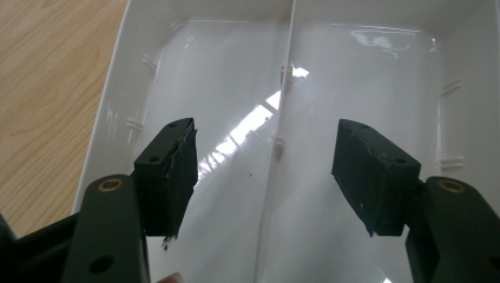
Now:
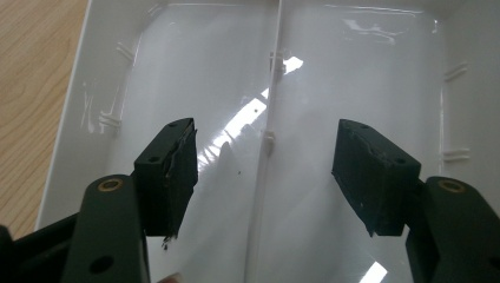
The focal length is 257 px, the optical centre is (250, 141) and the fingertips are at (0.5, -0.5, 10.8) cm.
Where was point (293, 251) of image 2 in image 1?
[297, 252]
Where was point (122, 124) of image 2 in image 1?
[144, 128]
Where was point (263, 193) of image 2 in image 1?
[272, 195]
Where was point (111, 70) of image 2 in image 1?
[137, 79]
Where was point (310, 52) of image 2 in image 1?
[318, 65]
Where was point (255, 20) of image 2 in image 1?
[267, 36]
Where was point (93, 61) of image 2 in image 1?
[123, 71]
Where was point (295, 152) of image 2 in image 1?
[302, 157]
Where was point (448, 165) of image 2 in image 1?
[445, 172]
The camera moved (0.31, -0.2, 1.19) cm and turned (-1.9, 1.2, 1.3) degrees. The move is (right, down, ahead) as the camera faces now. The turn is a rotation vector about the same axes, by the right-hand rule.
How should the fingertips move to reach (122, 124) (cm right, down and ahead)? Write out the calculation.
In image 1: (144, 128)
Lens distortion: small, but the shift is too small to rely on once the turn is undone
Estimated depth ≈ 14.2 cm
Right of the camera = (x − centre x) × depth / focal length = (122 − 250) × 14.2 / 257 = -7.1 cm
Down from the camera = (y − centre y) × depth / focal length = (124 − 141) × 14.2 / 257 = -0.9 cm
From the fingertips = (right, down, depth) − fingertips = (-7.1, -0.9, 14.2) − (0.5, -0.5, 10.8) = (-7.6, -0.4, 3.4) cm
Between the fingers? no
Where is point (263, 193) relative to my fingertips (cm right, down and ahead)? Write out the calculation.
In image 1: (272, 195)
Lens distortion: small
Without the rotation = (272, 195) rotated by (1.9, -1.2, -1.3) degrees = (268, 186)
Shift in y = 186 − 193 = -7 px, too small to triangulate
Estimated depth ≈ 12.8 cm
Right of the camera = (x − centre x) × depth / focal length = (263 − 250) × 12.8 / 257 = 0.6 cm
Down from the camera = (y − centre y) × depth / focal length = (193 − 141) × 12.8 / 257 = 2.6 cm
From the fingertips = (right, down, depth) − fingertips = (0.6, 2.6, 12.8) − (0.5, -0.5, 10.8) = (0.1, 3.1, 2.0) cm
Between the fingers? no
